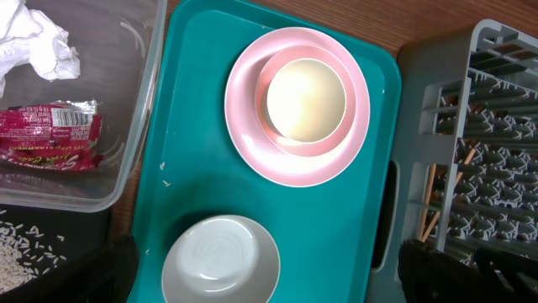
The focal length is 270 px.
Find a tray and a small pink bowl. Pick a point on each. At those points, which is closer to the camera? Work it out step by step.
Tray: pixel (318, 219), depth ~ 35.9 cm
Small pink bowl: pixel (301, 51), depth ~ 28.6 cm
Depths: 28.6 < 35.9
Answer: small pink bowl
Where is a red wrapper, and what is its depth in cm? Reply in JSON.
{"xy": [49, 131], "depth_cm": 25.1}
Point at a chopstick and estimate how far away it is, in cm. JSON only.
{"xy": [472, 152], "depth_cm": 42.1}
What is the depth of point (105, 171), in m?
0.27
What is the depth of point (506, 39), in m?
0.32
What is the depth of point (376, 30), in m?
0.38
